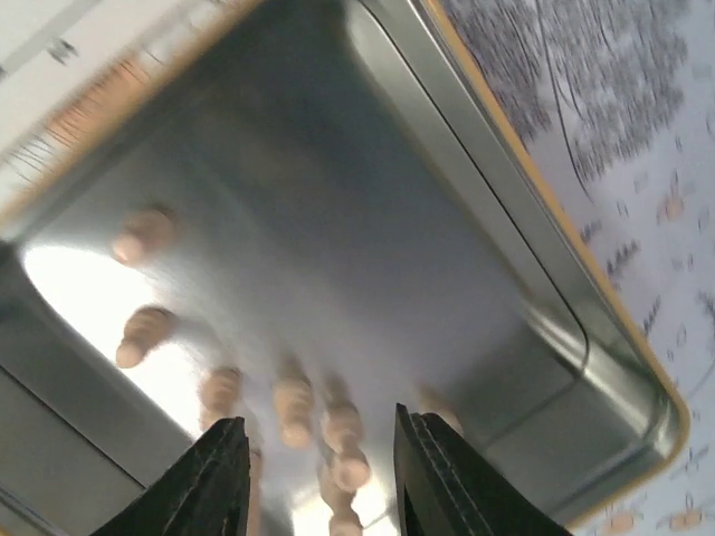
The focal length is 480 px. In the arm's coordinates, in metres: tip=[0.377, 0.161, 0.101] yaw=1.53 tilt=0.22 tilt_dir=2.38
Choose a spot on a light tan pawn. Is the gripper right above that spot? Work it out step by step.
Light tan pawn: pixel (342, 424)
Where the gripper would land: (301, 300)
Offset right in the picture ≈ 0.015 m
Offset up in the picture ≈ -0.054 m
Picture right, in the arm's axes = (cos(yaw), sin(yaw)) = (cos(1.53), sin(1.53)) = (0.041, 0.999)
Picture up, in the arm's axes = (-sin(yaw), cos(yaw)) = (-0.999, 0.041)
Move = offset right * picture right + offset up * picture up = 0.015 * (0.041, 0.999) + (-0.054) * (-0.999, 0.041) = (0.055, 0.013) m
Target = tip + move = (0.377, 0.161) + (0.055, 0.013) = (0.432, 0.174) m
Distance to move = sqrt(0.055^2 + 0.013^2) = 0.057 m
Lined up (within 0.02 m)? 0.057 >= 0.02, so no
